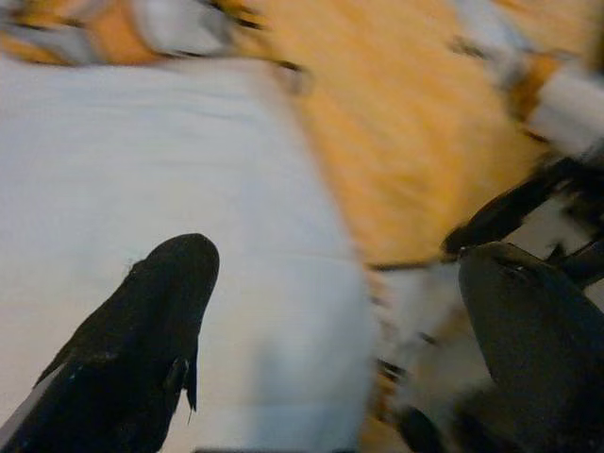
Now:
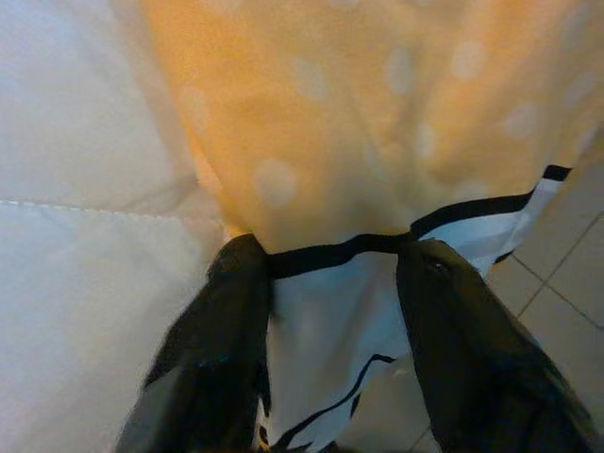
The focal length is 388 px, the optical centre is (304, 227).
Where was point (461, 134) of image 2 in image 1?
[419, 220]
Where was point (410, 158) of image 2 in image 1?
[406, 227]
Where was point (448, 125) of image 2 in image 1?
[415, 217]
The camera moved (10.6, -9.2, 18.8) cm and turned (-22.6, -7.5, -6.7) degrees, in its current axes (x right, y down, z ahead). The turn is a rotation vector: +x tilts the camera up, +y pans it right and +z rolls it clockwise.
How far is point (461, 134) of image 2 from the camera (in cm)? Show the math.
In image 1: (419, 220)
Lens distortion: small
Corrected for the turn = (419, 220) rotated by (22.6, 7.5, 6.7) degrees = (500, 72)
Disparity in y = 72 - 134 = -62 px
Pixels from centre = 72 - 227 = -155 px
Depth = (focal length × move down - pixels from centre × move ahead) / disparity = (388 × (-9.2) - (-155) × 18.8) / (-62) = (-3569.6 - (-2914)) / (-62) = -655.6 / (-62) = 10.6 cm
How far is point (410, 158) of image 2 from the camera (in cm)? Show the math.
In image 1: (406, 227)
Lens distortion: small
Corrected for the turn = (406, 227) rotated by (22.6, 7.5, 6.7) degrees = (483, 79)
Disparity in y = 79 - 158 = -79 px
Pixels from centre = 79 - 227 = -148 px
Depth = (focal length × move down - pixels from centre × move ahead) / disparity = (388 × (-9.2) - (-148) × 18.8) / (-79) = (-3569.6 - (-2782.4)) / (-79) = -787.2 / (-79) = 10.0 cm
